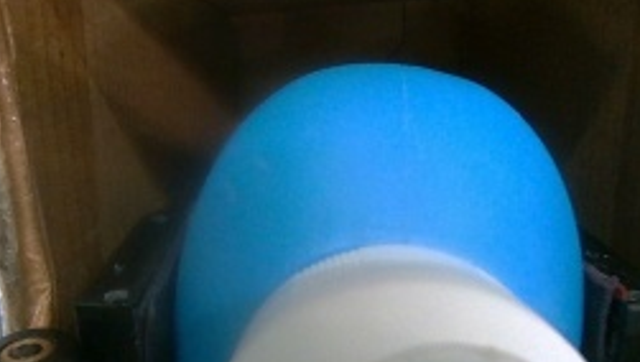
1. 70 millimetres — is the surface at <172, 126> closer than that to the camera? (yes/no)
No.
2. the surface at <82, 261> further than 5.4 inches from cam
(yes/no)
No.
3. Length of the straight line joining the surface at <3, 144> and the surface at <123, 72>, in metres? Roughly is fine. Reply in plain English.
From the surface at <3, 144> to the surface at <123, 72> it is 0.04 metres.
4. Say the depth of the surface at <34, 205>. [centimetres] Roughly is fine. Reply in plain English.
The z-distance from the camera to the surface at <34, 205> is 8 centimetres.
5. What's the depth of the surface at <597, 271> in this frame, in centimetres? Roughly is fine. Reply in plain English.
Along the camera's viewing axis, the surface at <597, 271> is 8 centimetres out.
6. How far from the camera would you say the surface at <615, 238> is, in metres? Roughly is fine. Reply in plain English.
In camera coordinates, the surface at <615, 238> has a depth of 0.08 metres.
